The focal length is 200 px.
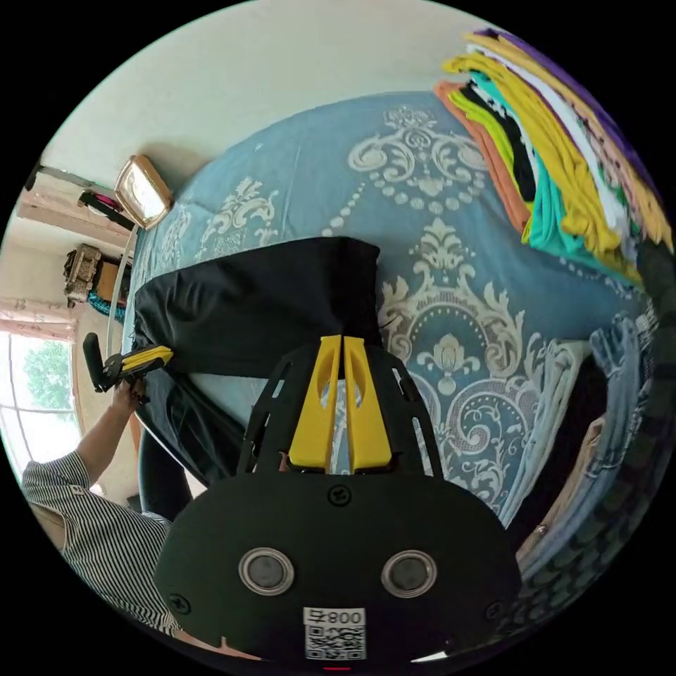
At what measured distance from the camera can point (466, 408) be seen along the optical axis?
162 mm

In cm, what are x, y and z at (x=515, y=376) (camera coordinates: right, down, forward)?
(17.0, 3.1, 14.5)

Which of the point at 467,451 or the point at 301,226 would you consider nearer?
the point at 467,451

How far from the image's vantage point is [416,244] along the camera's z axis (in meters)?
0.193

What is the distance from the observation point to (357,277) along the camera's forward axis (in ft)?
0.656

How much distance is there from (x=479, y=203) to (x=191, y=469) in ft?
2.184

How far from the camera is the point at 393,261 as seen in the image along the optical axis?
0.657ft

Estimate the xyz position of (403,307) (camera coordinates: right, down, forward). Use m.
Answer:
(0.063, -0.037, 0.192)

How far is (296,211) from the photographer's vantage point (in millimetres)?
260

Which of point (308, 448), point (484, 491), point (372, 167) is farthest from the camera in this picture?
point (372, 167)

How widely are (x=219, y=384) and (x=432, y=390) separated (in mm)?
306

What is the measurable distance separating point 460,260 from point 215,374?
1.209ft

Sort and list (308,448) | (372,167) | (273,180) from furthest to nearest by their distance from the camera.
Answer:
(273,180), (372,167), (308,448)

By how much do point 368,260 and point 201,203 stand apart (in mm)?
566

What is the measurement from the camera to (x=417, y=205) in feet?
0.639

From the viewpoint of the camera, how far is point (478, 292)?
0.544 feet

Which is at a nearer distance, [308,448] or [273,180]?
[308,448]

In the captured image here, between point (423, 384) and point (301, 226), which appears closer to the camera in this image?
point (423, 384)

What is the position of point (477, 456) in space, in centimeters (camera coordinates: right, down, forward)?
(13.7, 11.2, 15.0)

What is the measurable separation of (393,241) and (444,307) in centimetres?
9.3

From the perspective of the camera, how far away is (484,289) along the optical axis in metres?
0.164

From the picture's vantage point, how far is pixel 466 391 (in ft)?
0.537

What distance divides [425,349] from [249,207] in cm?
39.3
